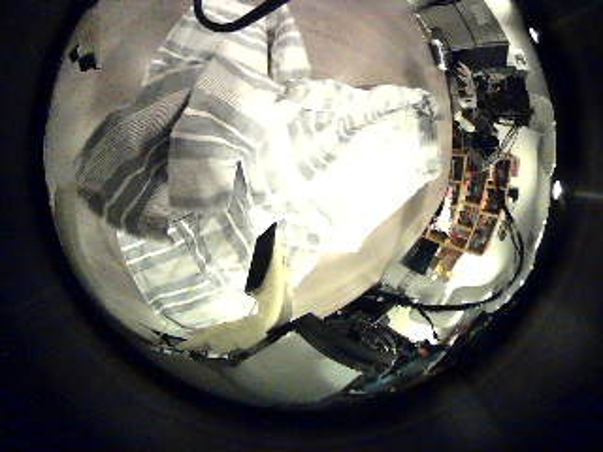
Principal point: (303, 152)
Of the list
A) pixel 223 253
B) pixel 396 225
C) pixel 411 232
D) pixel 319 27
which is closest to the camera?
pixel 223 253

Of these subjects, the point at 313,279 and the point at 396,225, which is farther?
the point at 396,225

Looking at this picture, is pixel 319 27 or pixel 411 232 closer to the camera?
pixel 319 27

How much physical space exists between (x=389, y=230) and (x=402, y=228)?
0.084 metres

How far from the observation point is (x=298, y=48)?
0.358 ft

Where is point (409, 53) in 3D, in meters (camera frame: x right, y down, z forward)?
(0.307, -0.286, 0.292)

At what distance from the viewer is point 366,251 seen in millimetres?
242

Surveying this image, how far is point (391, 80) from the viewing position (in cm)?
23.8

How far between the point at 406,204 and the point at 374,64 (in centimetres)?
32.9

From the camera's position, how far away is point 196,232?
8.7cm

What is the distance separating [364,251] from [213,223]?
0.927ft

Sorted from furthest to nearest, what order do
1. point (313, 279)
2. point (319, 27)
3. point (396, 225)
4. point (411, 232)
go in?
point (411, 232)
point (396, 225)
point (313, 279)
point (319, 27)

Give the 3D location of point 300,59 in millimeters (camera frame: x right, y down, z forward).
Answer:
(-3, -82, 112)

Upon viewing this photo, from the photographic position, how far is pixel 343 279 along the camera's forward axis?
0.223 metres

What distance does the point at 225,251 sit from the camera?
0.088m

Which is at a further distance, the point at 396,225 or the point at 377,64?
the point at 396,225

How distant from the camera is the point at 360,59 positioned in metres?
0.198

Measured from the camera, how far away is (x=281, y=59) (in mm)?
109

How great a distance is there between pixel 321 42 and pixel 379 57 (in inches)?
5.49

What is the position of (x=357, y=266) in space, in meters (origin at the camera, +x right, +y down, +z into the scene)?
(0.111, 0.239, 0.235)

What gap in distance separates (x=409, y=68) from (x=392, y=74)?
0.120 m

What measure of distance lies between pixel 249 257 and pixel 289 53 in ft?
0.565

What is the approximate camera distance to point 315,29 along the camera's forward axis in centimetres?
15.9
